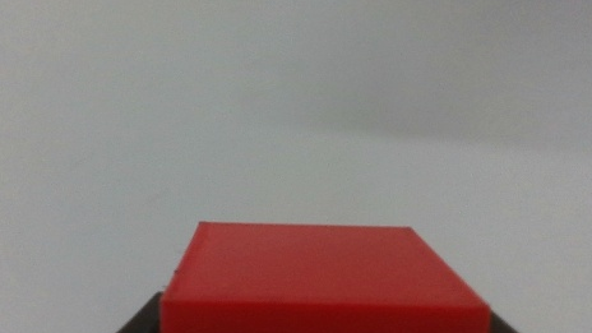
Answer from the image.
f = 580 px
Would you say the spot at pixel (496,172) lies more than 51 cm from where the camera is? no
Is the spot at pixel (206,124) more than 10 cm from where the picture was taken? yes
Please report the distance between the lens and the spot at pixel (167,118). around 21.4 cm
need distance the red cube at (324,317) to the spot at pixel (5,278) around 16.2 cm
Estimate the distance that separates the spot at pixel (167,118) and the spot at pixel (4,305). around 9.4 cm
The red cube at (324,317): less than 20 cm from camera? yes
